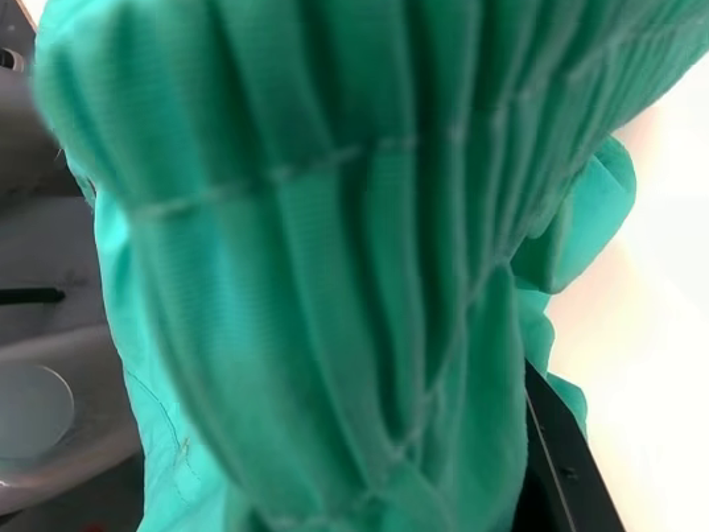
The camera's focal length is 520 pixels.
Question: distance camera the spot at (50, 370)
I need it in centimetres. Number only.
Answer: 30.2

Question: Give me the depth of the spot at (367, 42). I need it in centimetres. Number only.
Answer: 4.8

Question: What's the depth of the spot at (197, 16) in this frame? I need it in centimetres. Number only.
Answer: 4.5

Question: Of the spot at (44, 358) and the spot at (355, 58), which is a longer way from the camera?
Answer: spot at (44, 358)

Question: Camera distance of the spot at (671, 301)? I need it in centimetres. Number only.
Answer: 18.6

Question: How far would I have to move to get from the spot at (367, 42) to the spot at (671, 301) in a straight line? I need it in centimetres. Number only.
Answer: 18.2

